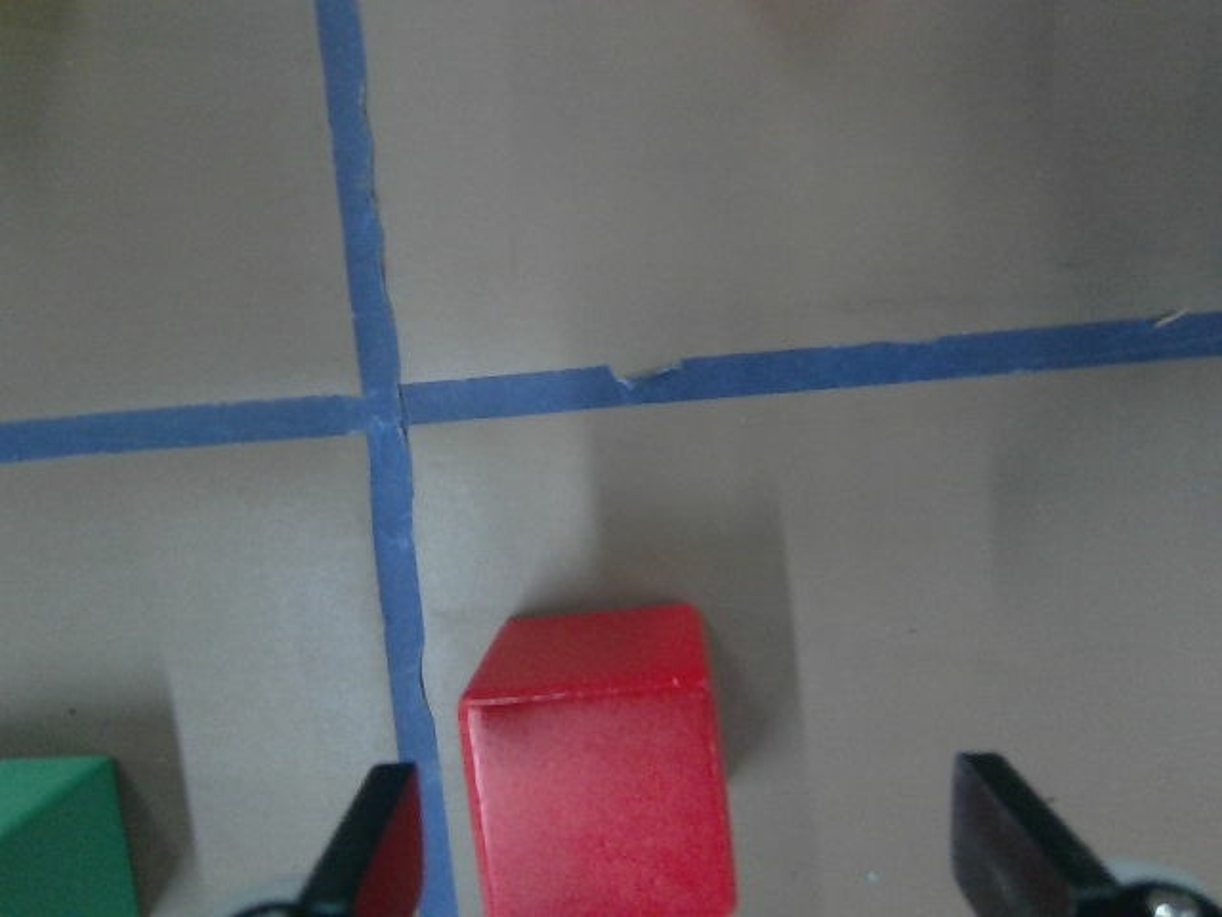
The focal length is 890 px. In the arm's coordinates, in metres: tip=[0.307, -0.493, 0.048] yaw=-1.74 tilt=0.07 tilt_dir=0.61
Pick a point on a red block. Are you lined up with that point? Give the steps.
Red block: pixel (587, 715)
Going straight down, the gripper lands at: (679, 761)
Gap right in the picture ~ -0.017 m
Gap up in the picture ~ 0.009 m
Picture right, in the arm's axes = (cos(yaw), sin(yaw)) = (cos(-1.74), sin(-1.74)) = (-0.168, -0.986)
Picture up, in the arm's axes = (-sin(yaw), cos(yaw)) = (0.986, -0.168)
Move = gap right * picture right + gap up * picture up = -0.017 * (-0.168, -0.986) + 0.009 * (0.986, -0.168) = (0.012, 0.015) m
Goal = tip + move = (0.307, -0.493) + (0.012, 0.015) = (0.319, -0.478) m
Distance to move = sqrt(0.012**2 + 0.015**2) = 0.019 m
Lined up (within 0.02 m)? 0.019 < 0.02, so yes
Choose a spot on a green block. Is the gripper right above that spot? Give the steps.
Green block: pixel (65, 868)
Going straight down, the gripper lands at: (679, 761)
Gap right in the picture ~ -0.141 m
Gap up in the picture ~ -0.036 m
Picture right, in the arm's axes = (cos(yaw), sin(yaw)) = (cos(-1.74), sin(-1.74)) = (-0.168, -0.986)
Picture up, in the arm's axes = (-sin(yaw), cos(yaw)) = (0.986, -0.168)
Move = gap right * picture right + gap up * picture up = -0.141 * (-0.168, -0.986) + (-0.036) * (0.986, -0.168) = (-0.012, 0.145) m
Goal = tip + move = (0.307, -0.493) + (-0.012, 0.145) = (0.295, -0.348) m
Distance to move = sqrt((-0.012)**2 + 0.145**2) = 0.145 m
Lined up (within 0.02 m)? 0.145 >= 0.02, so no
